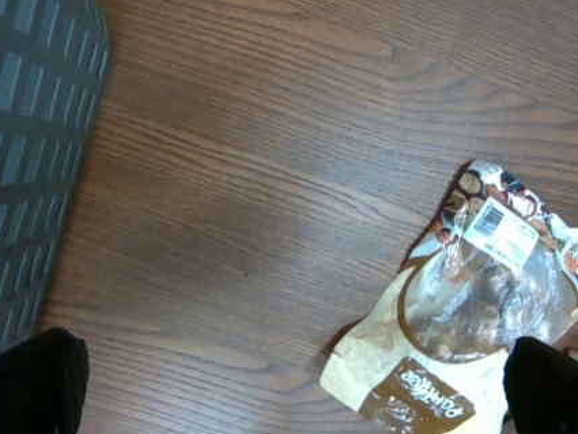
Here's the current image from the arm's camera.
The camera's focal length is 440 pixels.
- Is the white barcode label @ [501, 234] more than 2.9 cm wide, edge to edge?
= Yep.
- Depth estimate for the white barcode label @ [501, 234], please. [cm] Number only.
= 34.6
